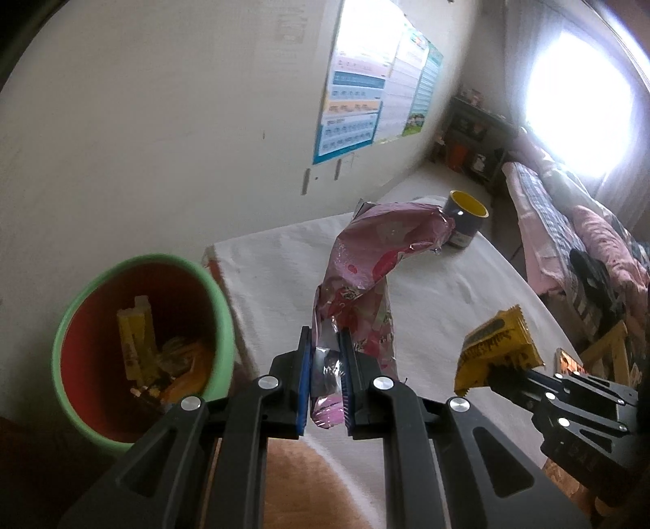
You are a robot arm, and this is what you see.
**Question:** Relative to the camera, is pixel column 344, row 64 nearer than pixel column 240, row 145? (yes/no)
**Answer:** no

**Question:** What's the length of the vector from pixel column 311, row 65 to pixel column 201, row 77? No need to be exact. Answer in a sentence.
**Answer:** The 3D distance between pixel column 311, row 65 and pixel column 201, row 77 comes to 275 mm.

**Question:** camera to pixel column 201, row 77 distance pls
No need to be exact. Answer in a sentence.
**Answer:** The range from the camera to pixel column 201, row 77 is 259 mm.

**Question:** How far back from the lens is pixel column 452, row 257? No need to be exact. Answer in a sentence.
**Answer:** From where the picture was taken, pixel column 452, row 257 is about 411 mm away.

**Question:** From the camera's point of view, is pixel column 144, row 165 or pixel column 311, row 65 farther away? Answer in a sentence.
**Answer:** Between pixel column 144, row 165 and pixel column 311, row 65, the one that lies farther from the camera is pixel column 311, row 65.

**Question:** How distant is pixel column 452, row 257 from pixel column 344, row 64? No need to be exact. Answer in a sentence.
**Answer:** The direct distance between pixel column 344, row 64 and pixel column 452, row 257 works out to 552 mm.

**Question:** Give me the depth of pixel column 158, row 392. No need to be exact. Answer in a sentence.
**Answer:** The estimated depth of pixel column 158, row 392 from the camera is 262 mm.

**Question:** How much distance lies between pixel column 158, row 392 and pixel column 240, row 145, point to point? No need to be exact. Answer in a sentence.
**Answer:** In the real scene, pixel column 158, row 392 and pixel column 240, row 145 are separated by 446 mm, point to point.

